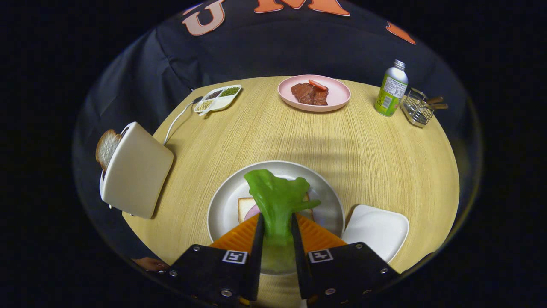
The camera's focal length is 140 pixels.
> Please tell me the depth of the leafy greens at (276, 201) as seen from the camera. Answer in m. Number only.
0.144
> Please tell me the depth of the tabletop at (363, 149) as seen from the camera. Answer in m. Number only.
0.239
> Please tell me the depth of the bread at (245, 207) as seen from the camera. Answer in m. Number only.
0.193
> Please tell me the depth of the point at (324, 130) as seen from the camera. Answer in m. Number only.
0.280
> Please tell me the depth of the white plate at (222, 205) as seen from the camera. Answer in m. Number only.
0.206
